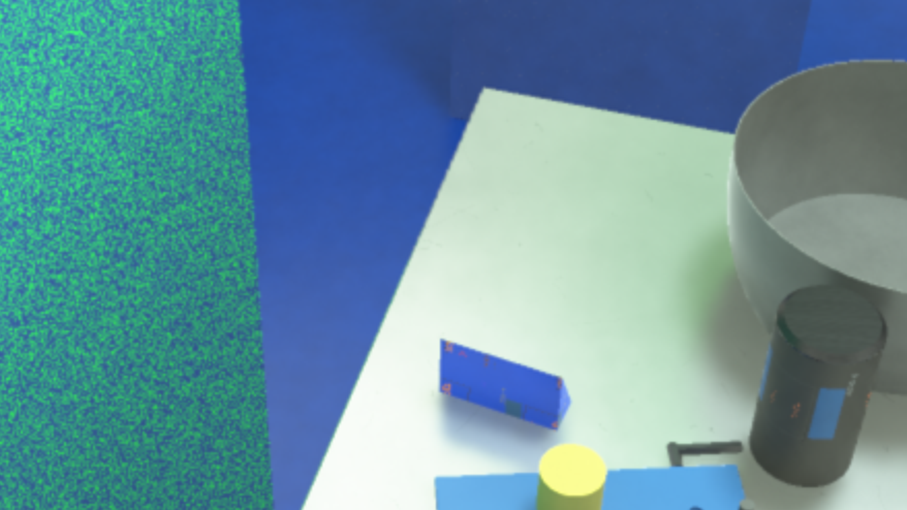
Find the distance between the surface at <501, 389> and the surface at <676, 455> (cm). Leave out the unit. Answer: 12.0
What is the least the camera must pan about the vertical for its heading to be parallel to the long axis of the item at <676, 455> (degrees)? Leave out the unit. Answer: 83
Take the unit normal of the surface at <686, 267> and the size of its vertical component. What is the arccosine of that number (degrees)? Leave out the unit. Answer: 0
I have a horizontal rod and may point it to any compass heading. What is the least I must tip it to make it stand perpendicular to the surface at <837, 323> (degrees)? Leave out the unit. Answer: 90
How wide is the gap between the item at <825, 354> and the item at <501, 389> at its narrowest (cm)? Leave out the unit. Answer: 11.8
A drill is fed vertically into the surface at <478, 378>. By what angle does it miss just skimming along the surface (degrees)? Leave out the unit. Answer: 0
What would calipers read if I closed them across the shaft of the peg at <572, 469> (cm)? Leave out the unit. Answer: 4.1
